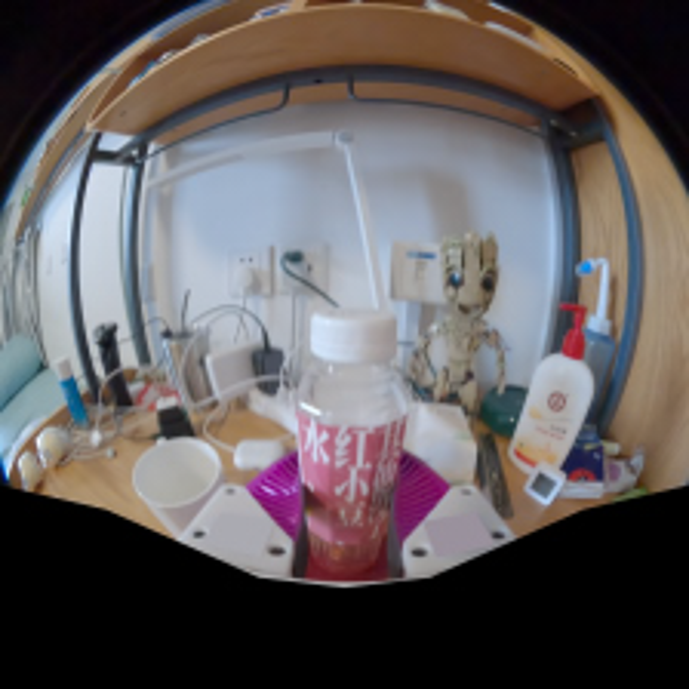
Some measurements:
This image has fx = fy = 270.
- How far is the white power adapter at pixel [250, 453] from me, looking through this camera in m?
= 0.267
